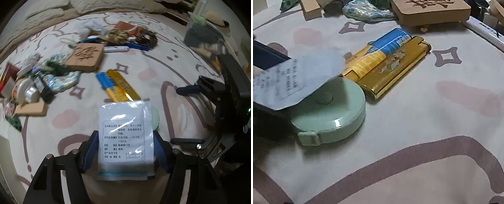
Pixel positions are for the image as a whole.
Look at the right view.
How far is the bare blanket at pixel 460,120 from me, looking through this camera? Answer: 5 inches
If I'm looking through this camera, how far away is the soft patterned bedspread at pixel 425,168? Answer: 4 inches
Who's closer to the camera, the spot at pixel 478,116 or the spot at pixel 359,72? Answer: The spot at pixel 478,116
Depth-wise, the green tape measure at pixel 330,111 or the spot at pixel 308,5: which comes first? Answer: The green tape measure at pixel 330,111
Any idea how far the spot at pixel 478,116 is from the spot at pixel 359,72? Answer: 3 inches
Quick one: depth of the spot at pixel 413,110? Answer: 5 inches
